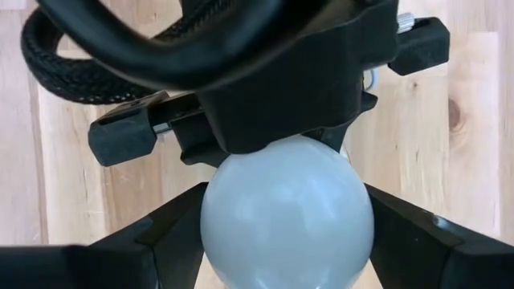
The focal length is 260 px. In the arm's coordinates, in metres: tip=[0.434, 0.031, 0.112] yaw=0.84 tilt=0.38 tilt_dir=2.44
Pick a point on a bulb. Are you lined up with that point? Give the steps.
Bulb: at (287, 213)
Where the gripper would land: (284, 190)
Offset right in the image ≈ -0.002 m
Offset up in the image ≈ -0.002 m
Image right, in the arm's axes = (cos(yaw), sin(yaw)) = (cos(0.84), sin(0.84)) = (0.667, 0.745)
Image up, in the arm's axes = (-sin(yaw), cos(yaw)) = (-0.745, 0.667)
Move = offset right * image right + offset up * image up = -0.002 * (0.667, 0.745) + (-0.002) * (-0.745, 0.667) = (0.000, -0.003) m
New position = tip + move = (0.434, 0.031) + (0.000, -0.003) = (0.434, 0.028) m
Length of the move = sqrt(0.000^2 + (-0.003)^2) = 0.003 m
Lined up (within 0.02 m)? 0.003 < 0.02, so yes
